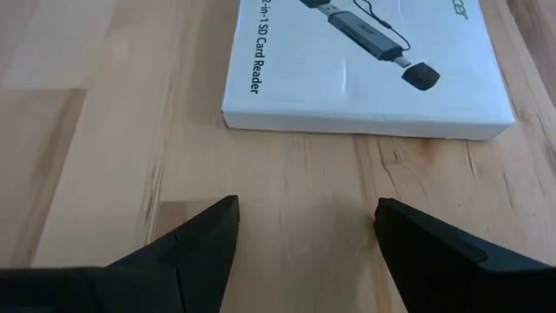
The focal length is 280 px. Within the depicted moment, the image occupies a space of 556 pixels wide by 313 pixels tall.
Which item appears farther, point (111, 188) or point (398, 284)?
point (111, 188)

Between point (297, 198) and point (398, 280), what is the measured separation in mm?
46

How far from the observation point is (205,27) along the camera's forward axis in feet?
0.495

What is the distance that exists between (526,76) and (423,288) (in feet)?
0.416

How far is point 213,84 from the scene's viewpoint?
13.6cm

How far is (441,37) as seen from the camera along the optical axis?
0.124m

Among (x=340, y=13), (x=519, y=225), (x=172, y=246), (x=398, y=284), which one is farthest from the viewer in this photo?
(x=340, y=13)

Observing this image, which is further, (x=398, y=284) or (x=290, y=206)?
(x=290, y=206)

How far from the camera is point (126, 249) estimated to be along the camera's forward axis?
0.106 meters

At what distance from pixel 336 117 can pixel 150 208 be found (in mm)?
83

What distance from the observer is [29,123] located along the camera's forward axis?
12.8 cm

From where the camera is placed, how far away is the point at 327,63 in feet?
0.394

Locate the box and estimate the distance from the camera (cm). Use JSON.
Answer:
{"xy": [365, 66], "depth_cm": 11.9}

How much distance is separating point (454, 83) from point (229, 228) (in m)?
0.106

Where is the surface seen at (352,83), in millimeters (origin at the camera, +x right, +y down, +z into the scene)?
(29, -31, 116)

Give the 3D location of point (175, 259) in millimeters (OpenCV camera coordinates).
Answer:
(-23, 22, 60)

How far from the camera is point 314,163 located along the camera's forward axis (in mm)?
119

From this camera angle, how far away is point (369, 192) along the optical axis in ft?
0.375
